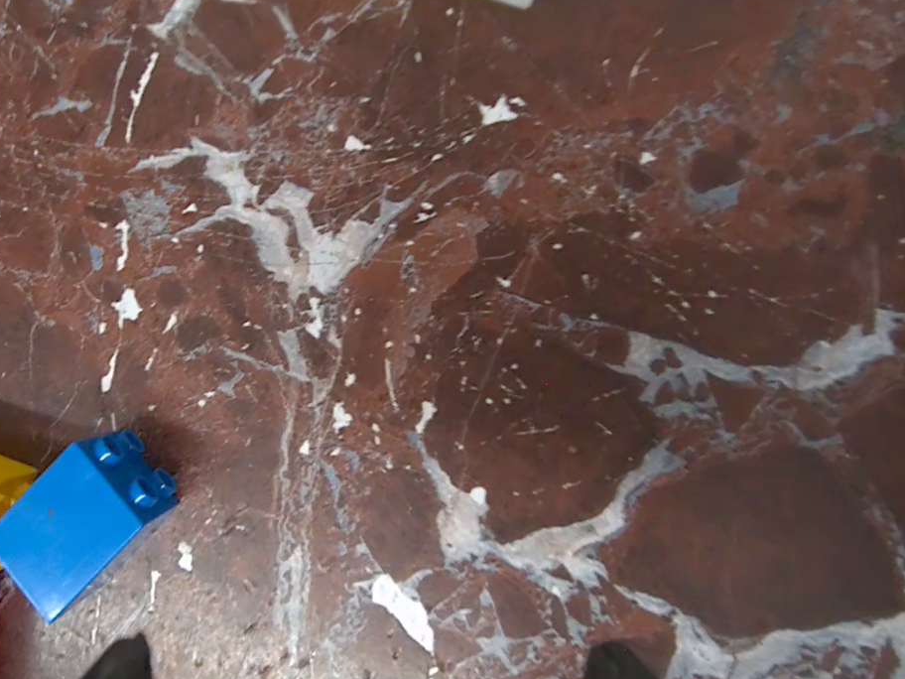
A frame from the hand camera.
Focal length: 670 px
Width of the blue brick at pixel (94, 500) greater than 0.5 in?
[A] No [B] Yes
B
